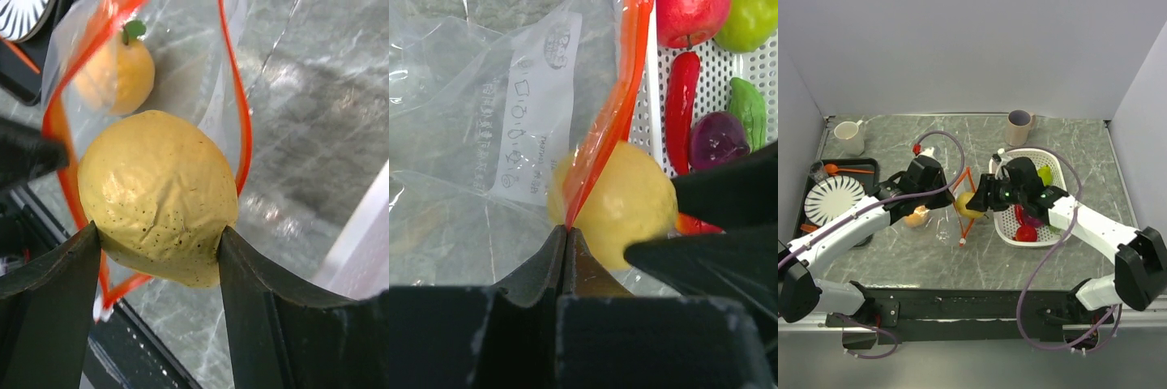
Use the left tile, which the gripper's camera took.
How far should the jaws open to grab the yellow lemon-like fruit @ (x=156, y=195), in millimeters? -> 72 millimeters
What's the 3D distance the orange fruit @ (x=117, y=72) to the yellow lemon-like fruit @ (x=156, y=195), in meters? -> 0.20 meters
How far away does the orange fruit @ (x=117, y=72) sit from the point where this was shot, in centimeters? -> 29 centimeters
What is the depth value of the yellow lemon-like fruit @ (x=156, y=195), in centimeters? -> 12 centimeters
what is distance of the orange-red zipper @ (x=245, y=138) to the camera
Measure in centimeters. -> 28 centimeters
